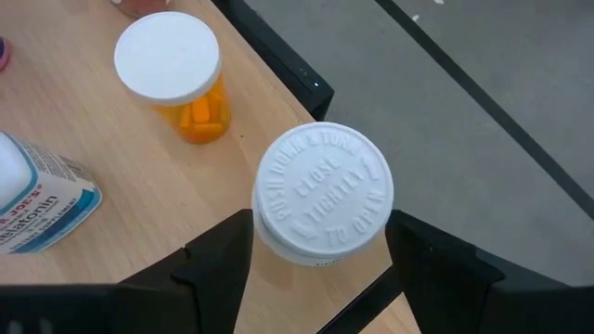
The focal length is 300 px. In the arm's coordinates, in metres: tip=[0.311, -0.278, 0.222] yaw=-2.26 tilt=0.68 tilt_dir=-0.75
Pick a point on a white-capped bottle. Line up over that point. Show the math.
White-capped bottle: pixel (322, 189)
Spot straight below the gripper: (324, 221)
Gap right in the picture ≈ -0.004 m
Gap up in the picture ≈ 0.006 m
Picture right, in the arm's axes = (cos(yaw), sin(yaw)) = (cos(-2.26), sin(-2.26)) = (-0.636, -0.772)
Picture up, in the arm's axes = (-sin(yaw), cos(yaw)) = (0.772, -0.636)
Move = gap right * picture right + gap up * picture up = -0.004 * (-0.636, -0.772) + 0.006 * (0.772, -0.636) = (0.007, -0.001) m
Target = tip + move = (0.311, -0.278) + (0.007, -0.001) = (0.318, -0.279) m
Length of the move = sqrt(0.007^2 + (-0.001)^2) = 0.007 m
Lined up before moving (within 0.02 m)? 0.007 < 0.02, so yes
